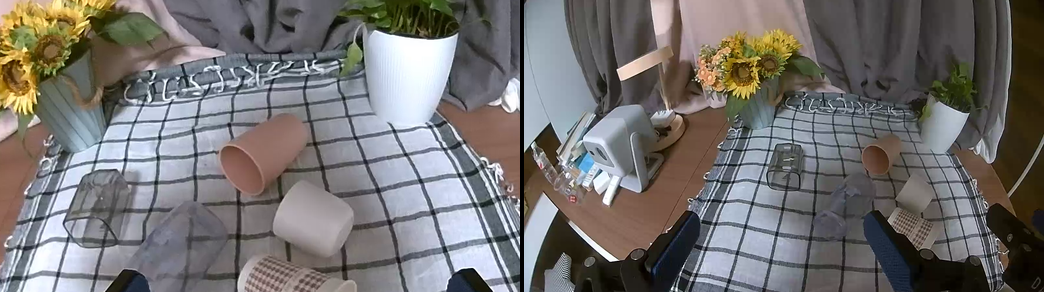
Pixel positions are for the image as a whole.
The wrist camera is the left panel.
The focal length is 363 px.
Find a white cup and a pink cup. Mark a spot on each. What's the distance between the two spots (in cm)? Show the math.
White cup: at (313, 217), depth ≈ 35.3 cm
Pink cup: at (263, 153), depth ≈ 42.1 cm
Difference across the image ≈ 8.6 cm
Depth difference = 42.1 - 35.3 = 6.8 cm
Distance = √(difference across the image² + depth difference²) = √(8.6² + 6.8²) = 11.0 cm
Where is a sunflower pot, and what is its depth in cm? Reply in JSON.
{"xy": [72, 112], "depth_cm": 49.8}
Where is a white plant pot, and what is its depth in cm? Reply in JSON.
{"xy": [410, 77], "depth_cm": 46.8}
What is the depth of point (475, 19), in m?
0.485
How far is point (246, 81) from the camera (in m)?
0.650
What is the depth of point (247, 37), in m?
0.623
